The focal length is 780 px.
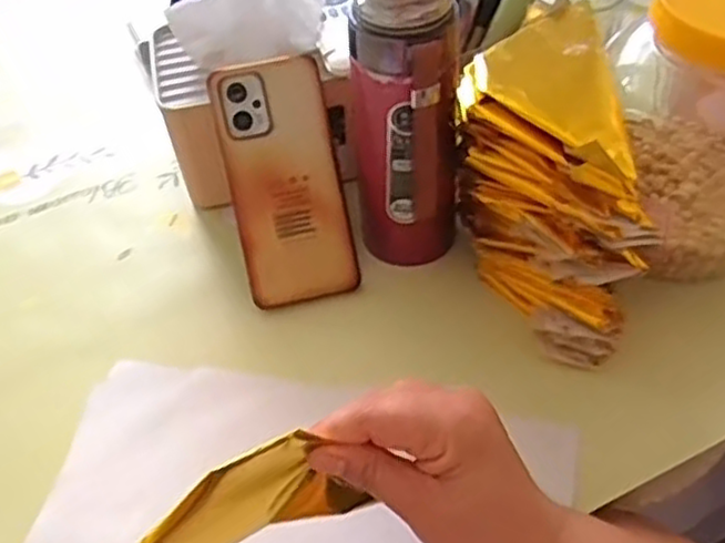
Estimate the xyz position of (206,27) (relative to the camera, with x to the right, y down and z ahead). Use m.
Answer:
(-0.112, -0.176, 0.561)

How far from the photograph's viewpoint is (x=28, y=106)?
2.341 ft

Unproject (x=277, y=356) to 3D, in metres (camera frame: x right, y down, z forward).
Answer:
(-0.056, 0.056, 0.516)

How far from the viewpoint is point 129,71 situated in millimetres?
719

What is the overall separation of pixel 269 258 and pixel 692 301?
0.29 metres

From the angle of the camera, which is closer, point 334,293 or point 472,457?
point 472,457

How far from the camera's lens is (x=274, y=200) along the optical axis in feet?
1.73

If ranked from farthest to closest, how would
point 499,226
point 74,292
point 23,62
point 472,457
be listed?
1. point 23,62
2. point 74,292
3. point 499,226
4. point 472,457

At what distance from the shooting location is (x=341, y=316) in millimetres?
532

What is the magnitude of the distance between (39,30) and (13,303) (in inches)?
13.84

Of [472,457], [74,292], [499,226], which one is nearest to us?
[472,457]

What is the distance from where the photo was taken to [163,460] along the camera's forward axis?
46.7 centimetres

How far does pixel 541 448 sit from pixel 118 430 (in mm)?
263

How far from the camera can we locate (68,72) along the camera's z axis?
0.73m

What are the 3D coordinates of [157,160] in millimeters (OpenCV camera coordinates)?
(-171, -93, 648)

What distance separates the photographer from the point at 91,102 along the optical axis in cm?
70.7

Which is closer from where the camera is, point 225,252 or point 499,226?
point 499,226

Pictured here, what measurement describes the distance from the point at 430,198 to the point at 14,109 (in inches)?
17.18

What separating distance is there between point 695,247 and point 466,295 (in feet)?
0.49

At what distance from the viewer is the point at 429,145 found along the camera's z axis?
1.523 feet

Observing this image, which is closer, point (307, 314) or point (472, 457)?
point (472, 457)

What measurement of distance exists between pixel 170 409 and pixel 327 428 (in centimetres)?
17.1

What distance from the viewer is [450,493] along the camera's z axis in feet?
1.15
